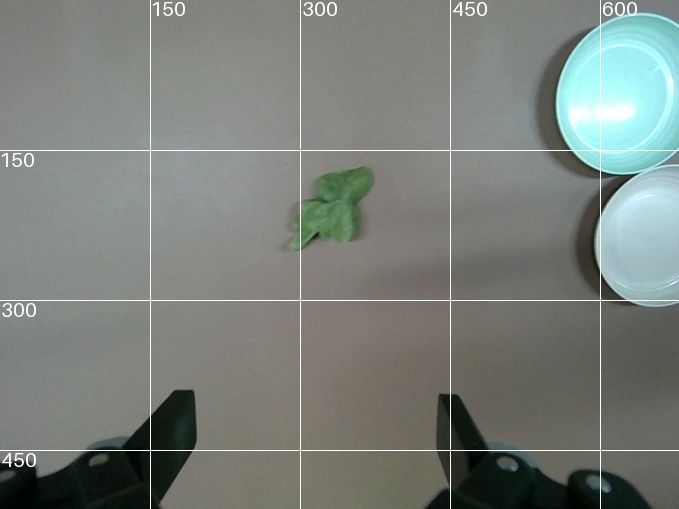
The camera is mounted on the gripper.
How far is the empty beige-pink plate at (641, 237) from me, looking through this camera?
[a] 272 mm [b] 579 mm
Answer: b
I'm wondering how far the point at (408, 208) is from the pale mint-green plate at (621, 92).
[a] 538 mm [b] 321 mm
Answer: b
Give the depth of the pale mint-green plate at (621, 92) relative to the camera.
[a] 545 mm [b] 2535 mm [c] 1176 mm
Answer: a
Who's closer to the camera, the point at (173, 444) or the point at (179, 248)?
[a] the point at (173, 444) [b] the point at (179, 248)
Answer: a
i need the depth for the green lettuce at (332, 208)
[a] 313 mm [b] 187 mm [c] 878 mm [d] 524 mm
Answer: d
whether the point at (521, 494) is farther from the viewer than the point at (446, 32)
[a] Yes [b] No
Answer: b
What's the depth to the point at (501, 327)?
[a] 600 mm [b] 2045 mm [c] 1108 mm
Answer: a
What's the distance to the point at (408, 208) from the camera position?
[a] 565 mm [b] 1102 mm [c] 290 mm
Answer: a
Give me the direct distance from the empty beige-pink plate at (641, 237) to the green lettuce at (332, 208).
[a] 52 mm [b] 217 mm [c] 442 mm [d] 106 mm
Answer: c
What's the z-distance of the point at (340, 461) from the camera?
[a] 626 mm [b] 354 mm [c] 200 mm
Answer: a
